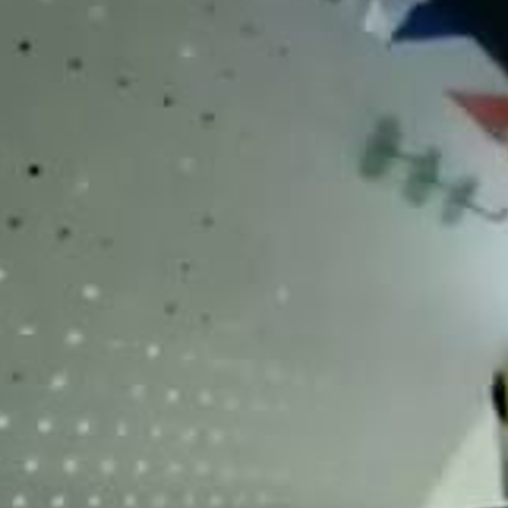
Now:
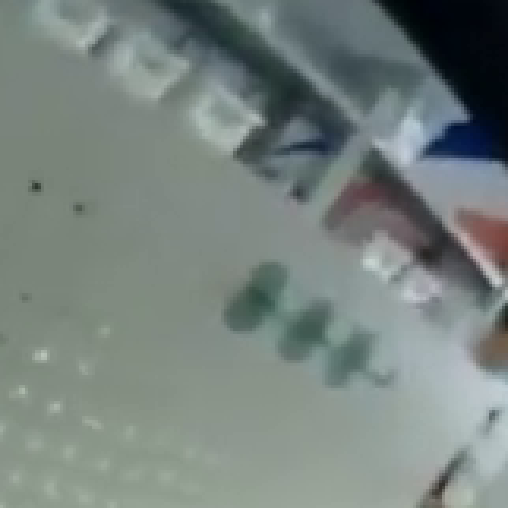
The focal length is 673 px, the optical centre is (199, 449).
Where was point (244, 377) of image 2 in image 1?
[374, 227]
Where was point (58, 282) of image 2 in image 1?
[207, 145]
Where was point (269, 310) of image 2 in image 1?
[394, 157]
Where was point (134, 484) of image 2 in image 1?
[284, 350]
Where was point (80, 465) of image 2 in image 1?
[237, 336]
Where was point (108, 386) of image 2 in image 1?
[258, 248]
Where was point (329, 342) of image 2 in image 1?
[443, 184]
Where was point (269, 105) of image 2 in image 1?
hidden
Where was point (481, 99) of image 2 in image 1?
out of view
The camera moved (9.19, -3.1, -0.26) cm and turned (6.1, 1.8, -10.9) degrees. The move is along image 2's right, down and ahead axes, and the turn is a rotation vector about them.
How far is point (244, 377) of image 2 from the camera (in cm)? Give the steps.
Same point in image 1: (374, 227)
Lens distortion: too large to triangulate
Estimated depth ~ 43.0 cm
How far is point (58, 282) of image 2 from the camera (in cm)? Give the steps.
Same point in image 1: (207, 145)
Lens distortion: too large to triangulate
Estimated depth ~ 33.1 cm
